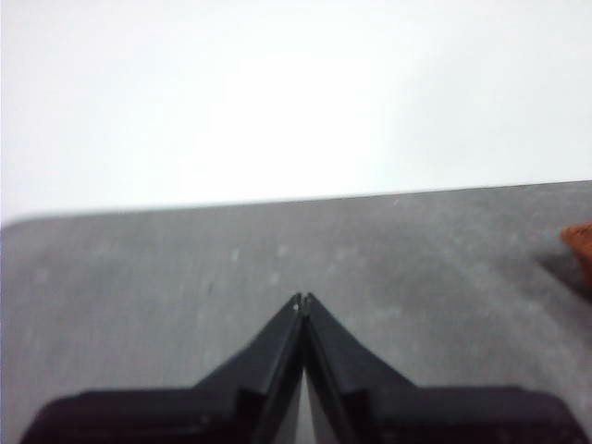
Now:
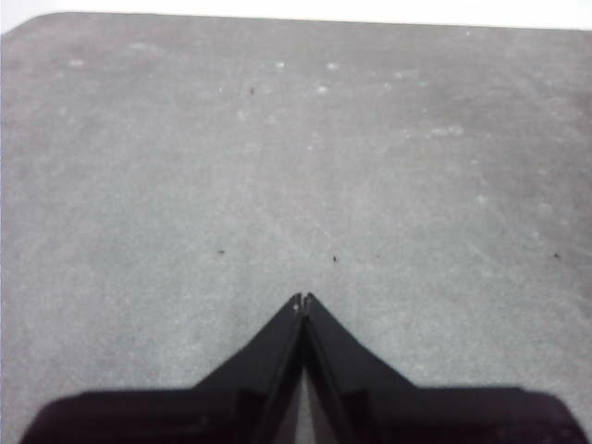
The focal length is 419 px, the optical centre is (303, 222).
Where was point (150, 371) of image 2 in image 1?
out of view
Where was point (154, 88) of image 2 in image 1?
[118, 297]
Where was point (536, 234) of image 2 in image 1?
hidden
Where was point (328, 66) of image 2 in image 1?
[278, 251]
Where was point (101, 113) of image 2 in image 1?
[66, 334]
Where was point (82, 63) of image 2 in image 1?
[48, 276]
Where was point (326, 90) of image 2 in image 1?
[277, 278]
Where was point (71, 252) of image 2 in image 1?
out of view
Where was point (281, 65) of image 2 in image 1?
[236, 255]
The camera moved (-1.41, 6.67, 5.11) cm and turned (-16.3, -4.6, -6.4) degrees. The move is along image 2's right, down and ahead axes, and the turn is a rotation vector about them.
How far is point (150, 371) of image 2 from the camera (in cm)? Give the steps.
In image 1: out of view, so can't triangulate
Depth by eye ≈ 21.0 cm
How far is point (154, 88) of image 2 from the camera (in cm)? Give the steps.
In image 1: (118, 297)
Lens distortion: small
Without the rotation = (118, 297) rotated by (16.3, 4.6, 6.4) degrees = (157, 158)
Shift in y = 158 - 88 = 70 px
Pixels from centre = 158 - 222 = -64 px
Depth = (focal length * move down - pixels from centre * move ahead) / shift = (419 * 6.67 - (-64) * 5.11) / 70 = (2794.73 - (-327.04)) / 70 = 3121.77 / 70 = 44.6 cm
